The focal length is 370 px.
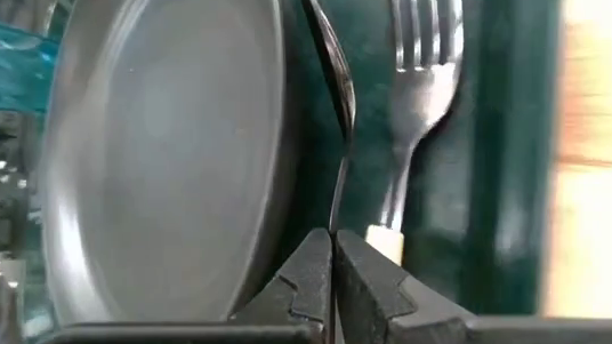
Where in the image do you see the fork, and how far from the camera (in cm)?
[421,44], 11.9 cm

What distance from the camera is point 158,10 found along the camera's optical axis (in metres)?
0.23

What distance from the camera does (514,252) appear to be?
9.6cm

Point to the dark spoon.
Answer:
(332,66)

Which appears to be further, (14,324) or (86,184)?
(14,324)

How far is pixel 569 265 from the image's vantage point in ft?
0.30

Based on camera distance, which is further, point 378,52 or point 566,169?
point 378,52

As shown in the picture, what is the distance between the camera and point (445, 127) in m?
0.11

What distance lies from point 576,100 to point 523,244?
3.8 cm

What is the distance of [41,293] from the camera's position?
340 millimetres

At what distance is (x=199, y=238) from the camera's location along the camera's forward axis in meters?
0.18

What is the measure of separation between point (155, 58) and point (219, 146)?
0.09 metres

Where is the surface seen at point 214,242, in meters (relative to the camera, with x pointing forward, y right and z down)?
(0.175, -0.044, 0.034)

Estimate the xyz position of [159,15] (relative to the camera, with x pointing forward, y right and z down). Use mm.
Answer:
(226, -90, -95)

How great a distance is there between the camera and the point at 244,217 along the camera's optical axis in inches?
6.40

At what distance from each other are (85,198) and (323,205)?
197mm

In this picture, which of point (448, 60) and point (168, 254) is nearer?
point (448, 60)

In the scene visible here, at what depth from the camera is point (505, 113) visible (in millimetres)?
102

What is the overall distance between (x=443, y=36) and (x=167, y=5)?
174mm

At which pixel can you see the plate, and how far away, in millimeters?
(154, 145), 217 millimeters
